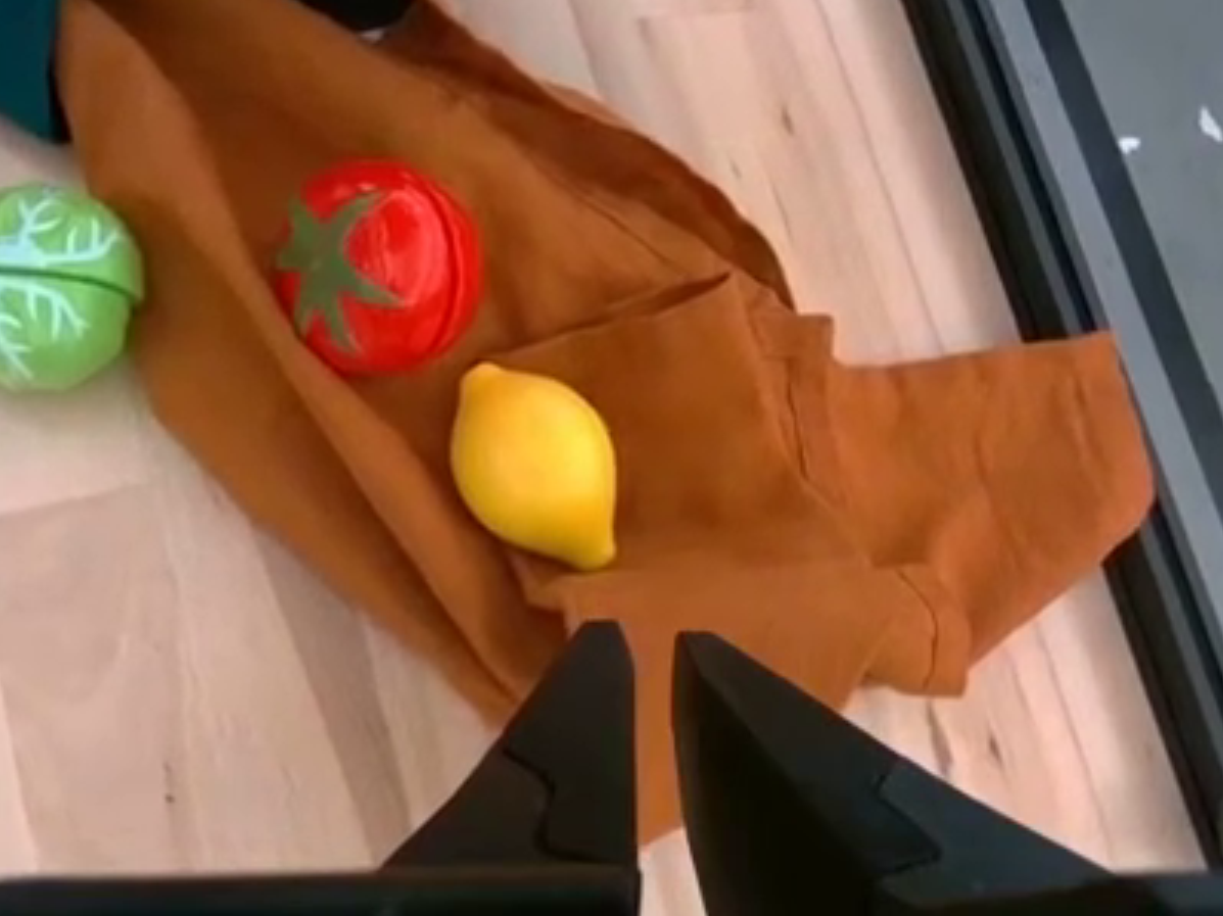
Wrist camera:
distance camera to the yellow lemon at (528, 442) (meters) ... 0.26
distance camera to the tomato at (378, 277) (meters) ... 0.24
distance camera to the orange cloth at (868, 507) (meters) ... 0.32
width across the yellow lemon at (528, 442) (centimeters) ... 4
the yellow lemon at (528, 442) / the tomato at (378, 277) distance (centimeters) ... 6
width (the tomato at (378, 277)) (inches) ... 2
